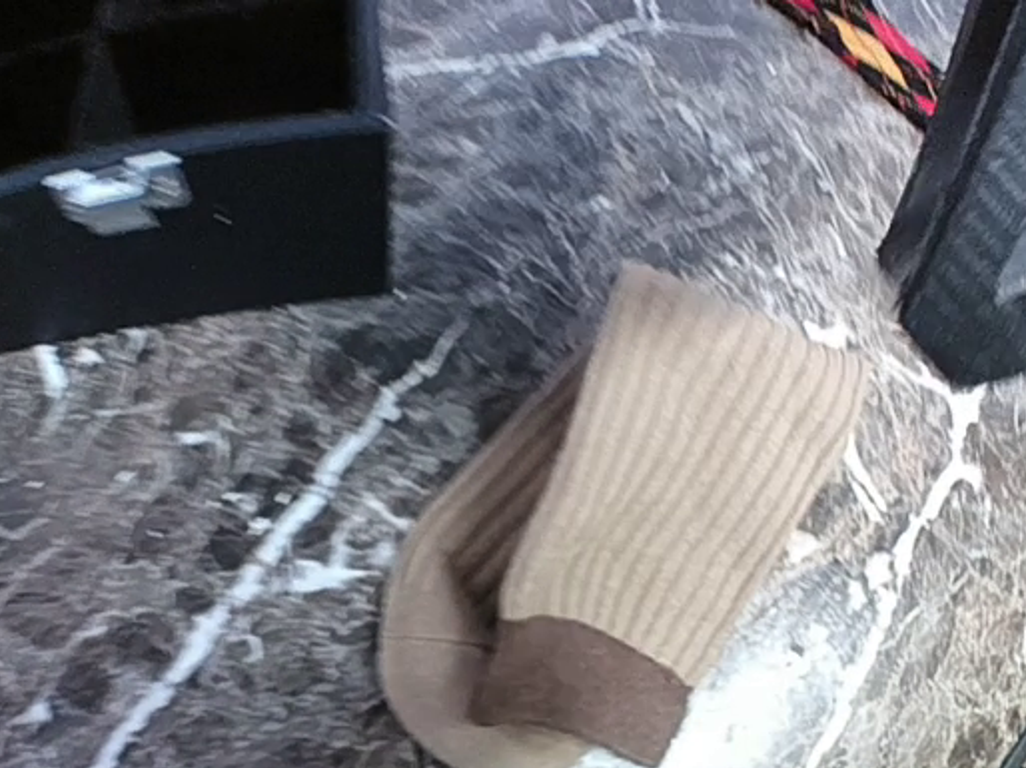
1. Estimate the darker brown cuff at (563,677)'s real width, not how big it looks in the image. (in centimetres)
Somewhere near 3 cm.
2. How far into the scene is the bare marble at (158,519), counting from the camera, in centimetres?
18 cm or so.
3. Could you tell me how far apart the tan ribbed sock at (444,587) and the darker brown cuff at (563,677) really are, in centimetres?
I'd say 4 cm.
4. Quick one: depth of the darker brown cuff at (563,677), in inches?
Its depth is about 7 in.
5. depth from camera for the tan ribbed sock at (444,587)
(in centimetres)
18 cm or so.
